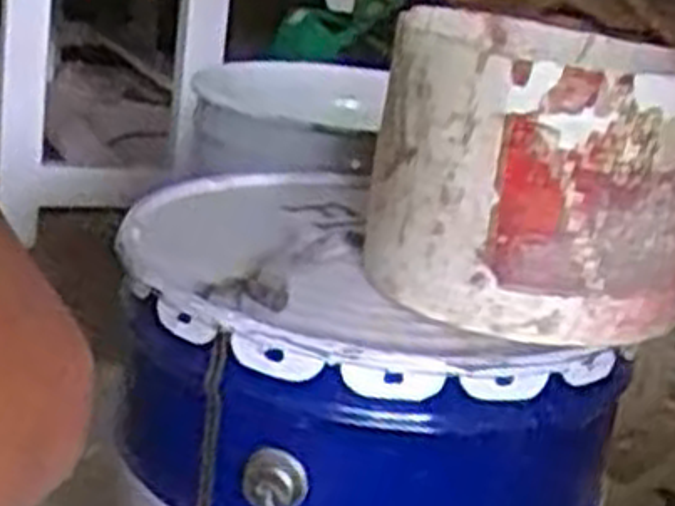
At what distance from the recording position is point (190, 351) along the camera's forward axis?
603 millimetres

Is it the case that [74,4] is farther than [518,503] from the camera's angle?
Yes

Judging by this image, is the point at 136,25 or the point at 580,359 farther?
the point at 136,25

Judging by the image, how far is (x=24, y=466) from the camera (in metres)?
0.261

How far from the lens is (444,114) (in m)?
0.583

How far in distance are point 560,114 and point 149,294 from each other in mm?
223

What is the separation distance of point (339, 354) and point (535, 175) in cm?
12.1

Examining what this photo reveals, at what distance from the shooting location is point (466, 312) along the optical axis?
59.3cm

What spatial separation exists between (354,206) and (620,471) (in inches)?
25.38

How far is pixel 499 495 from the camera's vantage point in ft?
1.962

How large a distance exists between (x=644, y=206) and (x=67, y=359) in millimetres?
346

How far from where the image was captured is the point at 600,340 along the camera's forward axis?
1.962 ft

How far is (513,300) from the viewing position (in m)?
0.588

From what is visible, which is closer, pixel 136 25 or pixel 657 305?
pixel 657 305

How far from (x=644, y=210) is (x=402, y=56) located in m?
0.135

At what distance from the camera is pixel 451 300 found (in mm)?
594

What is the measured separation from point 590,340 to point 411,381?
9.9 centimetres

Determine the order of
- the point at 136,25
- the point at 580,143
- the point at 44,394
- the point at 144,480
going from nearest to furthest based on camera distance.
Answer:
the point at 44,394 → the point at 580,143 → the point at 144,480 → the point at 136,25

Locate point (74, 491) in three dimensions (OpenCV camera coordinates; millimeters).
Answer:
(-145, 131, 686)

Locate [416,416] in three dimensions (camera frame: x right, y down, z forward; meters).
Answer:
(0.037, 0.076, 0.572)

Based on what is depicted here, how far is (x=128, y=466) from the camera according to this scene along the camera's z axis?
2.159 ft

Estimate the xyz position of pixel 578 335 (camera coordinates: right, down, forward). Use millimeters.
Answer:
(118, 41, 597)

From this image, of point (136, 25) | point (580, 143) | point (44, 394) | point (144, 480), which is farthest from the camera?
point (136, 25)
